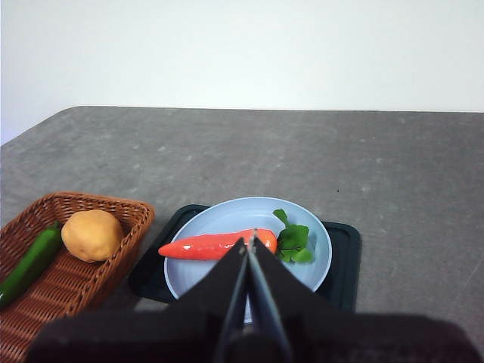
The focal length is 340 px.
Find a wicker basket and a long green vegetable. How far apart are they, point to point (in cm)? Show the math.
Wicker basket: pixel (72, 285), depth ≈ 42.0 cm
Long green vegetable: pixel (39, 256), depth ≈ 43.2 cm
Gap in the image plane ≈ 5.8 cm
Depth gap = 43.2 - 42.0 = 1.2 cm
Straight-line distance = √(gap in the image plane² + depth gap²) = √(5.8² + 1.2²) = 5.9 cm
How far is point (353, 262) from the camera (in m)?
0.40
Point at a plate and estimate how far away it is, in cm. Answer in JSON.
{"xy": [249, 212], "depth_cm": 47.6}
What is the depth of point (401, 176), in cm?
53.5
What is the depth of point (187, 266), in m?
0.42
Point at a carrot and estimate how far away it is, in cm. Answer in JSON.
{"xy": [206, 246], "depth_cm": 39.9}
